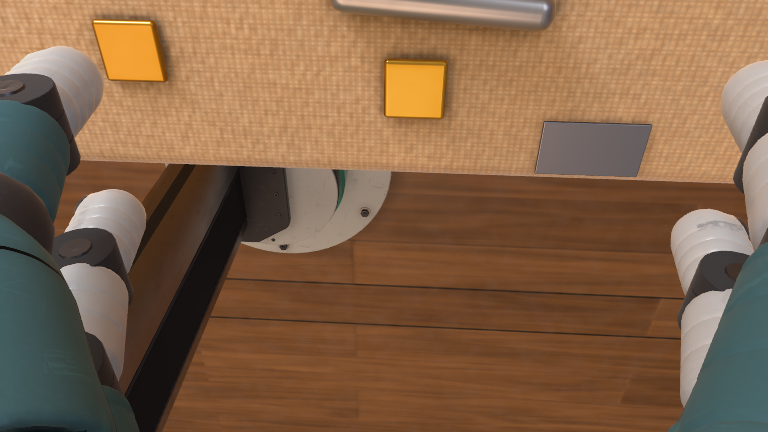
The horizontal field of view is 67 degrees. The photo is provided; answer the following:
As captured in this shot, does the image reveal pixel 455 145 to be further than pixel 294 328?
No

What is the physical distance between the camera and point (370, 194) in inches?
48.60

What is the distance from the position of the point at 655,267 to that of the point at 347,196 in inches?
29.45

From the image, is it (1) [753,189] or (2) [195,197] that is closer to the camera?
(1) [753,189]

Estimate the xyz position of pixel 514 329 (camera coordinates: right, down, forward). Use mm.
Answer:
(342, 297, 1513)

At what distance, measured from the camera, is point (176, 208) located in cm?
89.1

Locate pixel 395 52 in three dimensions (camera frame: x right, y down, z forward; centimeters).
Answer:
(0.7, -10.1, 35.9)

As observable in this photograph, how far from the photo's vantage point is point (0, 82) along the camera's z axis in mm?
104

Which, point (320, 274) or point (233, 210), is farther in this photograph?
point (320, 274)

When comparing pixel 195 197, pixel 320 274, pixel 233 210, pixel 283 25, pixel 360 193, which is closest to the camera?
pixel 283 25

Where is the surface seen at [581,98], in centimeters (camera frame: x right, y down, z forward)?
(12.6, -7.5, 36.9)

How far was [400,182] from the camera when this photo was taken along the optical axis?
1267mm

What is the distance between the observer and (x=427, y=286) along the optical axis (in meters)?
1.44

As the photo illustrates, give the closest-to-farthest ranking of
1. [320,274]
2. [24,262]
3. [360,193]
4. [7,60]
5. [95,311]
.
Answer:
1. [24,262]
2. [95,311]
3. [7,60]
4. [360,193]
5. [320,274]

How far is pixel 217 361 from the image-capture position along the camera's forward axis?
1.66 m

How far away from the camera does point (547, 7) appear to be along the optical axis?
0.32 m

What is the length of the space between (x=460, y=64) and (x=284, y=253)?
1.10 meters

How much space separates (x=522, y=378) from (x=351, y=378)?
48.5 centimetres

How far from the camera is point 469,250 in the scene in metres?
1.37

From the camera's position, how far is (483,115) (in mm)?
380

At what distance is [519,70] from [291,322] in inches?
50.67

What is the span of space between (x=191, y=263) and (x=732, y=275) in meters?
0.83

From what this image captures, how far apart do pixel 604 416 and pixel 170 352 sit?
1368mm
